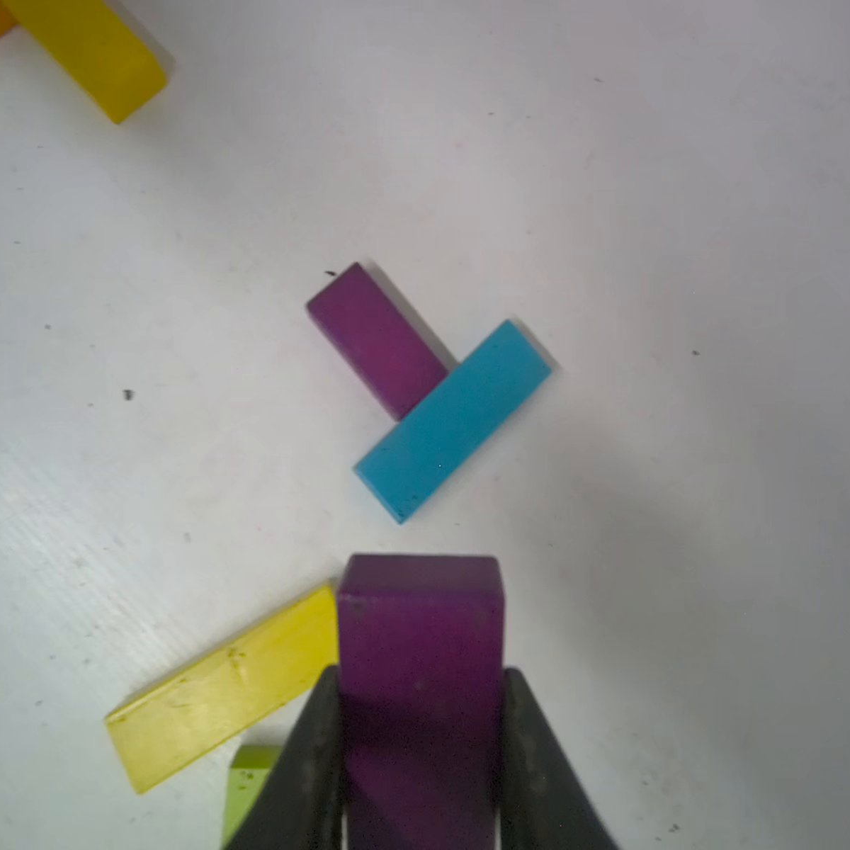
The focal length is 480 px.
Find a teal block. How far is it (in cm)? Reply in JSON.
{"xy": [480, 394], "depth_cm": 20.3}
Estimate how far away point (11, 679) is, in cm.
18.2
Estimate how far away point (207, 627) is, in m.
0.192
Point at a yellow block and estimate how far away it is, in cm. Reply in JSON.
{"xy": [258, 671], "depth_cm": 18.0}
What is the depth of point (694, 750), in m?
0.211
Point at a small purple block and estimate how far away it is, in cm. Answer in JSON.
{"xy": [353, 311], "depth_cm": 20.0}
